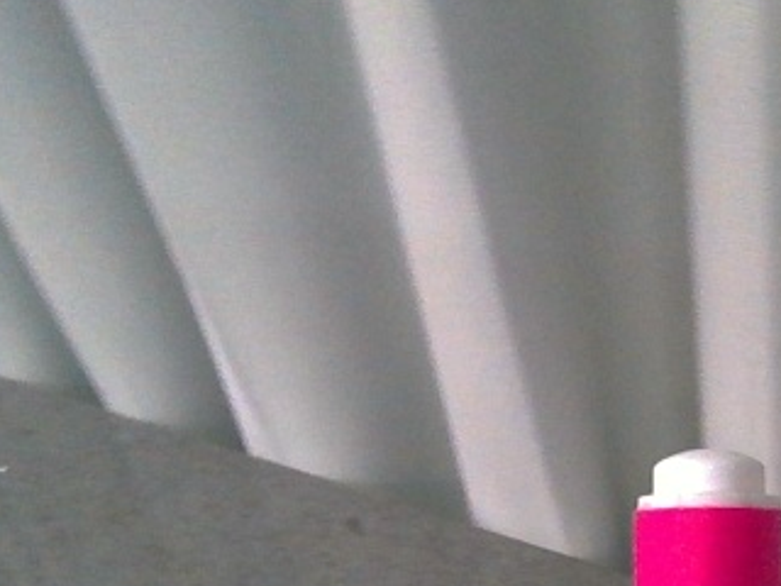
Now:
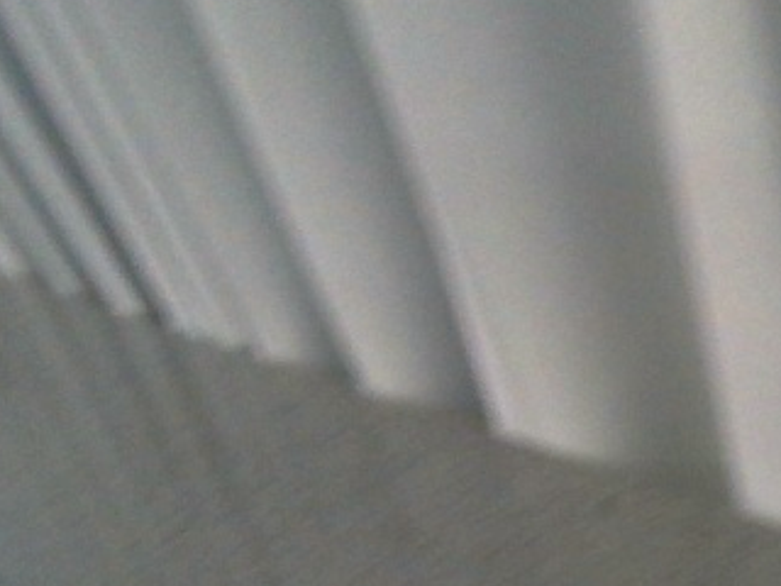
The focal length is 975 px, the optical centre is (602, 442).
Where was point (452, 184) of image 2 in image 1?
[198, 241]
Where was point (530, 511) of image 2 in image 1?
[282, 532]
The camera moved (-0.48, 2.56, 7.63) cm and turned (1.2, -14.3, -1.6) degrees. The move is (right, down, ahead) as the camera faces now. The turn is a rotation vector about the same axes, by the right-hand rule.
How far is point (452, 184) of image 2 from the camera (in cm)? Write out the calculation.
Same point in image 1: (198, 241)
Lens distortion: small
With the camera's turn undone = (198, 241) rotated by (-1.2, 14.3, 1.6) degrees = (467, 268)
Parallax in y = 268 - 184 = 84 px
Pixels from centre = 268 - 442 = -174 px
Depth = (focal length * move down - pixels from centre * move ahead) / parallax = (975 * 2.56 - (-174) * 7.63) / 84 = (2496 - (-1327.62)) / 84 = 3823.62 / 84 = 45.5 cm
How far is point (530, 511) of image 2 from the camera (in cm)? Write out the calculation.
Same point in image 1: (282, 532)
Lens distortion: small
With the camera's turn undone = (282, 532) rotated by (-1.2, 14.3, 1.6) degrees = (533, 543)
Parallax in y = 543 - 511 = 32 px
Pixels from centre = 543 - 442 = 101 px
Depth = (focal length * move down - pixels from centre * move ahead) / parallax = (975 * 2.56 - 101 * 7.63) / 32 = (2496 - 770.63) / 32 = 1725.37 / 32 = 53.9 cm
